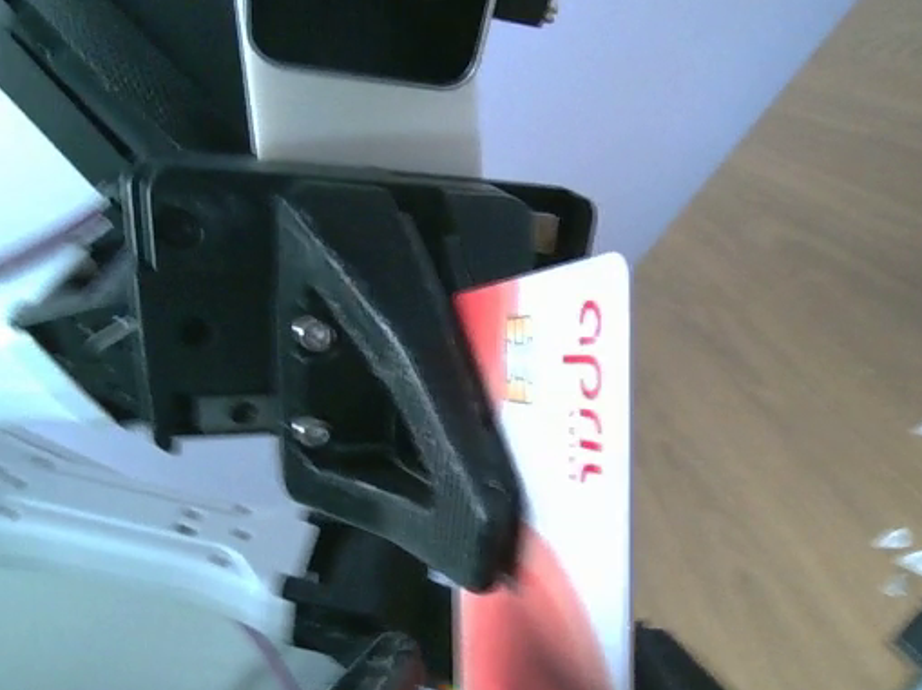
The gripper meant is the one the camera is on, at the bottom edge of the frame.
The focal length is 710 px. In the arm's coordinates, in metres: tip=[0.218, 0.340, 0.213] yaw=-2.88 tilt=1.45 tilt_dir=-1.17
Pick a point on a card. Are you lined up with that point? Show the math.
Card: pixel (544, 642)
Going straight down, the gripper lands at: (524, 670)
Offset right in the picture: about 0.010 m
Offset up in the picture: about -0.003 m
Picture right, in the arm's axes = (cos(yaw), sin(yaw)) = (cos(-2.88), sin(-2.88)) = (-0.966, -0.259)
Picture up, in the arm's axes = (-sin(yaw), cos(yaw)) = (0.259, -0.966)
Move = offset right * picture right + offset up * picture up = 0.010 * (-0.966, -0.259) + (-0.003) * (0.259, -0.966) = (-0.010, 0.000) m
New position = tip + move = (0.218, 0.340) + (-0.010, 0.000) = (0.208, 0.340) m
Length of the move = sqrt((-0.010)^2 + 0.000^2) = 0.010 m
Lined up (within 0.02 m)? 0.010 < 0.02, so yes
